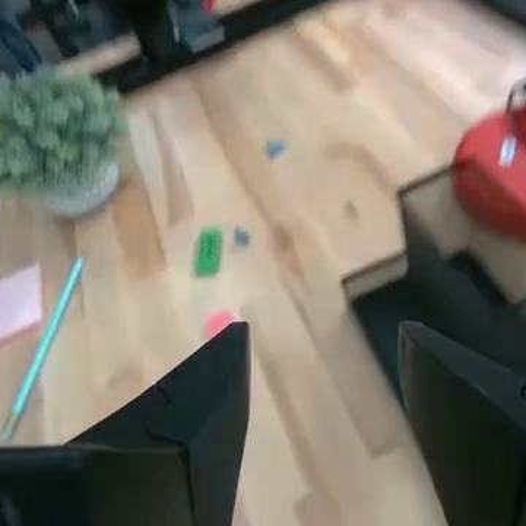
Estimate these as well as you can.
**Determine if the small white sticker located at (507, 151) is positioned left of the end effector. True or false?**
False.

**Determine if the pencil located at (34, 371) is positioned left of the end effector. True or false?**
True.

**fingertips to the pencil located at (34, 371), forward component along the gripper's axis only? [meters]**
0.250 m.

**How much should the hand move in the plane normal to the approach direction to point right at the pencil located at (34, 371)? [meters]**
Left by 0.230 m; down by 0.177 m.

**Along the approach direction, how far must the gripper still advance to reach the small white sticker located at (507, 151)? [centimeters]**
29.9 cm.

